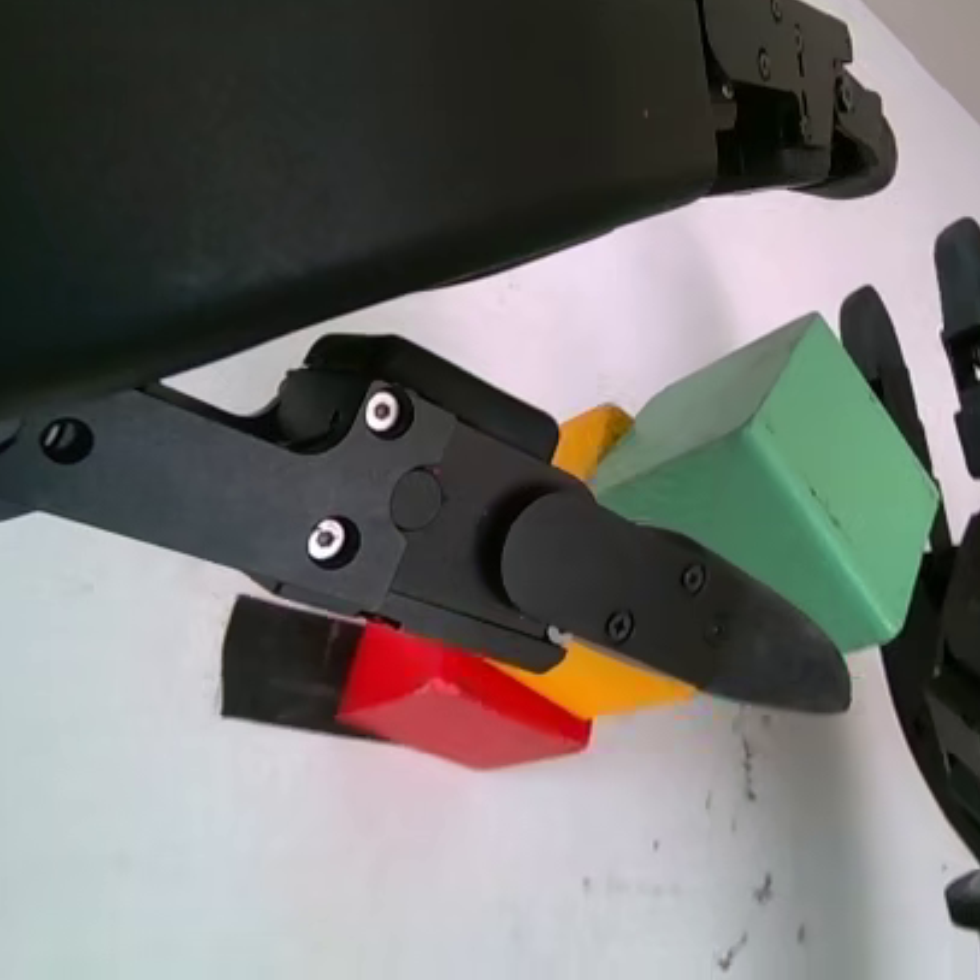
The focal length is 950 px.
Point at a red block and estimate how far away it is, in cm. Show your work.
Pixel: (420, 694)
Edges: (350, 670), (583, 748)
Span in the image = √((583 - 350)² + (748 - 670)²) = 246 px
Actual span ≈ 6.0 cm
Depth = focal length · actual span / span in the image = 950 · 6.0 / 246 = 23.2 cm
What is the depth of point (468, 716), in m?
0.218
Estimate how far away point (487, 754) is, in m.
0.238
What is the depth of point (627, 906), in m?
0.273
